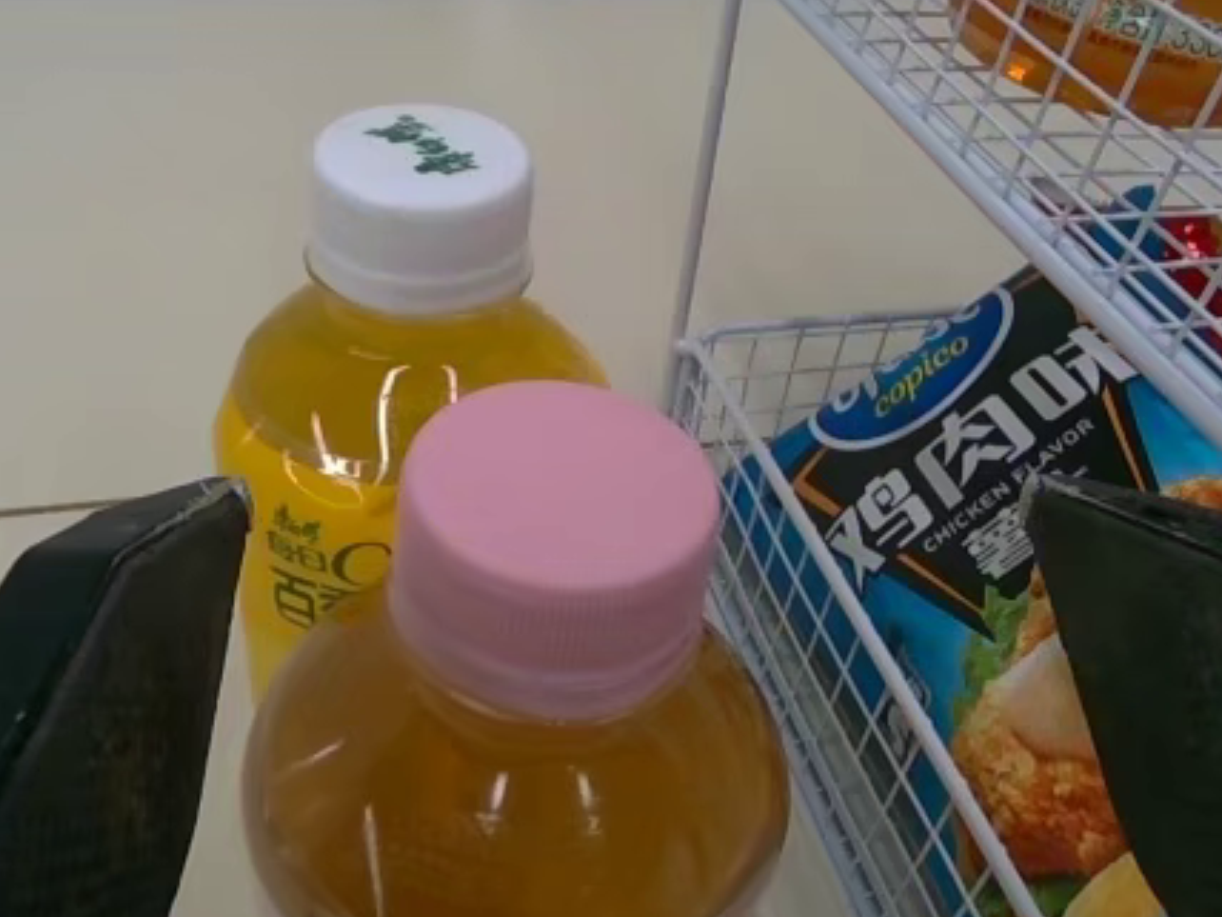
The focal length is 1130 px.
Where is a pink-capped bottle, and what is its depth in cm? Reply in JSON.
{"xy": [535, 807], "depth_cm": 10.5}
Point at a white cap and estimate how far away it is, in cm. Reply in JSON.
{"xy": [421, 212], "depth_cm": 14.0}
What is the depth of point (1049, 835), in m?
0.19
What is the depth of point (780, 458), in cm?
26.6
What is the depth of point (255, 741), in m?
0.13
